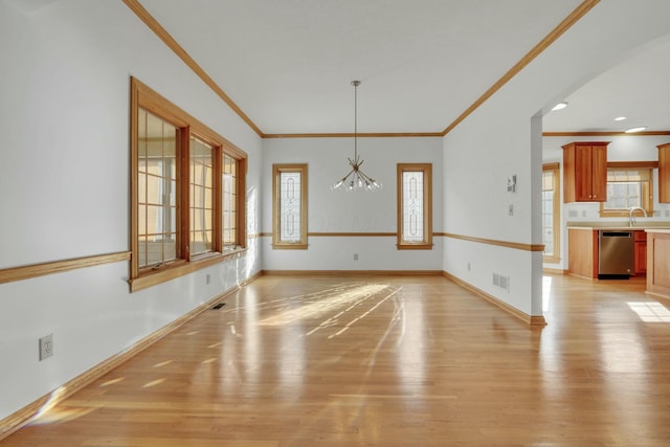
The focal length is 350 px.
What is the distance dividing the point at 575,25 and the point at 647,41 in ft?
2.63

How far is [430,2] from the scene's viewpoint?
2787 mm

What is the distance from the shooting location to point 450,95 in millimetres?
4895

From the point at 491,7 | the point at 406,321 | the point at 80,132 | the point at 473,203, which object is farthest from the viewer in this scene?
the point at 473,203

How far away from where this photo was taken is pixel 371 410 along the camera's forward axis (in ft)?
6.72

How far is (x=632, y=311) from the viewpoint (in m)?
4.25

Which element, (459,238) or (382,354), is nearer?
(382,354)

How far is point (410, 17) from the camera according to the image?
118 inches

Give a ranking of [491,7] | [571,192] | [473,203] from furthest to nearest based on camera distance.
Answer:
[571,192], [473,203], [491,7]

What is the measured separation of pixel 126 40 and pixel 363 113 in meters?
3.63

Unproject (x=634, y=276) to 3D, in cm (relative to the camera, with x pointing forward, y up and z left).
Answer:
(661, -101, -568)

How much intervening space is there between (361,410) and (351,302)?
2.73 meters

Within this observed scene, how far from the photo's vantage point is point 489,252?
486 centimetres

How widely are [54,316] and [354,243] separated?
5404 millimetres

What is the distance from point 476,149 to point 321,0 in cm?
342

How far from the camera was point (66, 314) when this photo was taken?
2.19m

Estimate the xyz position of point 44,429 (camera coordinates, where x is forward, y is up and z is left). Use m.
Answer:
(1.86, -1.10, 1.55)

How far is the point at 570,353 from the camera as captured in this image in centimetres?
292

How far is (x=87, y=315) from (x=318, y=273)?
494 centimetres

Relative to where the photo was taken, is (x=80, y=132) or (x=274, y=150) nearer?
(x=80, y=132)

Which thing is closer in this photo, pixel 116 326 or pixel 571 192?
pixel 116 326

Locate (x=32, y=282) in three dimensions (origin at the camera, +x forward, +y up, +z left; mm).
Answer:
(1958, -329, 1693)

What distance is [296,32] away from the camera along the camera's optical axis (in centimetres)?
325
